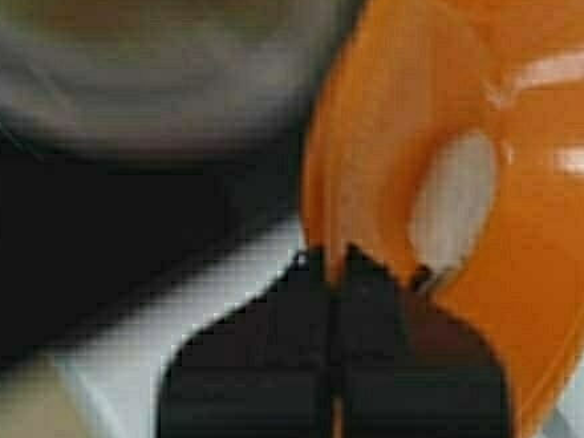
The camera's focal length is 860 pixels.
the point at (323, 61) z-depth	13 inches
Euclidean the point at (304, 104)–the point at (65, 126)	4 inches
distance from camera to the point at (80, 138)	11 inches
the point at (65, 126) depth from viewpoint	11 inches
far object the point at (7, 61) vs the point at (296, 134)	The point at (296, 134)
the point at (304, 104) camera range	13 inches
the point at (43, 21) depth value	11 inches
3D dist the point at (80, 138) to the point at (296, 134)	3 inches
